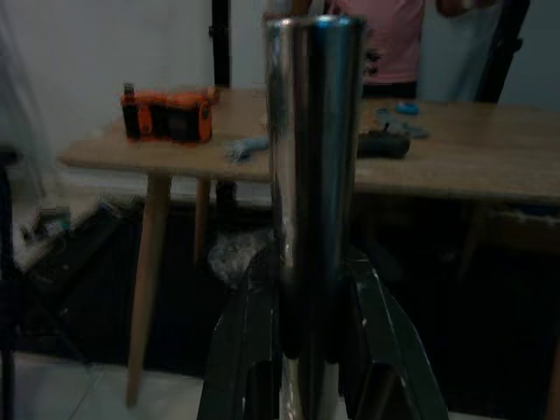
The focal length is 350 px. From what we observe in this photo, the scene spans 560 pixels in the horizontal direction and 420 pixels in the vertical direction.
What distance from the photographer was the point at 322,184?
68 millimetres

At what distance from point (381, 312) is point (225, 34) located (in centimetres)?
117.7

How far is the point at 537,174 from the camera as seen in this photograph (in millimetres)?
535

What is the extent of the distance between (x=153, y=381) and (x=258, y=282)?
0.970 m

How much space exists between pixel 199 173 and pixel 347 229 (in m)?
0.485

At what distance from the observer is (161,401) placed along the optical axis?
2.787 feet

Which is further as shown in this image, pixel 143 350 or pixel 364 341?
pixel 143 350

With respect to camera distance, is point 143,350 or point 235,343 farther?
point 143,350

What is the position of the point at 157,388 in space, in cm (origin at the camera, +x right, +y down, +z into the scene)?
(-30.6, 44.7, 87.5)

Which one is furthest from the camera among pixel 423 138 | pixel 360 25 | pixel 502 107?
pixel 502 107

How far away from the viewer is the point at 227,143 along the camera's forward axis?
2.031 ft

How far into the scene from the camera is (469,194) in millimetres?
502

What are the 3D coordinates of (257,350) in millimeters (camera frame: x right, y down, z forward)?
(-4, 25, 64)

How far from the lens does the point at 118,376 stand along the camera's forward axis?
0.901 metres

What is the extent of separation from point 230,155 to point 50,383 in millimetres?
796

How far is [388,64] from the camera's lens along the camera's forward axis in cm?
92.8

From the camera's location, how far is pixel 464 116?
82.1 cm

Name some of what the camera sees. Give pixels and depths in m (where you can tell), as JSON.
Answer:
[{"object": "long metal pole", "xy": [315, 174]}, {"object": "wooden table", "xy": [455, 165], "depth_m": 0.562}]
